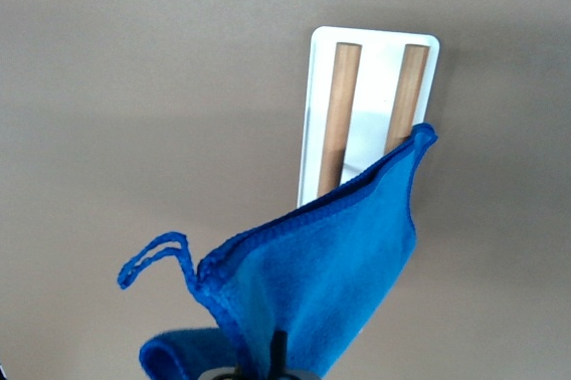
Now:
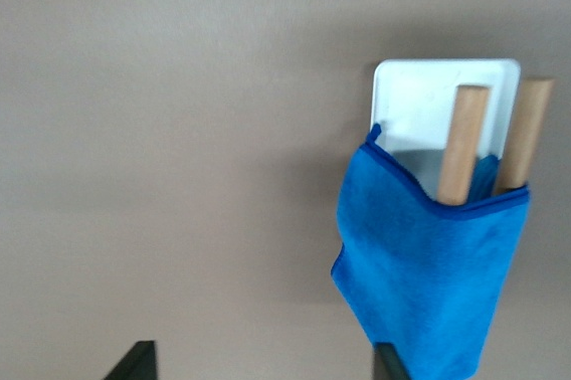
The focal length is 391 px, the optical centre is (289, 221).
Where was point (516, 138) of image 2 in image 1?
[400, 96]
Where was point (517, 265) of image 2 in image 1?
[437, 229]
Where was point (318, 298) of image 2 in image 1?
hidden
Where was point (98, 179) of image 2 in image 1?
[70, 114]
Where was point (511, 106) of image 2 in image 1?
[433, 77]
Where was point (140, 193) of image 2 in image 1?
[107, 130]
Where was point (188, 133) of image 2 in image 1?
[150, 78]
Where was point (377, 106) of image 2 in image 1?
[315, 67]
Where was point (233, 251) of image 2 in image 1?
[187, 192]
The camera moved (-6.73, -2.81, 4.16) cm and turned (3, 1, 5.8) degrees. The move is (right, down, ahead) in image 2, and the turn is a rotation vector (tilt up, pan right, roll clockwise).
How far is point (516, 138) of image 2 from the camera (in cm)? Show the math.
In image 1: (400, 96)
Lens distortion: small
Corrected for the turn = (400, 96) rotated by (-3, -1, -5.8) degrees = (379, 109)
Parallax in x = 379 - 516 = -137 px
Pixels from centre = 379 - 289 = 90 px
Depth = (focal length * move right - pixels from centre * move ahead) / parallax = (391 * (-6.73) - 90 * 4.16) / (-137) = (-2631.43 - 374.4) / (-137) = -3005.83 / (-137) = 21.9 cm
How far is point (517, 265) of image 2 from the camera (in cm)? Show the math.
In image 1: (437, 229)
Lens distortion: small
Corrected for the turn = (437, 229) rotated by (-3, -1, -5.8) degrees = (431, 235)
Parallax in x = 431 - 517 = -86 px
Pixels from centre = 431 - 289 = 142 px
Depth = (focal length * move right - pixels from centre * move ahead) / parallax = (391 * (-6.73) - 142 * 4.16) / (-86) = (-2631.43 - 590.72) / (-86) = -3222.15 / (-86) = 37.5 cm
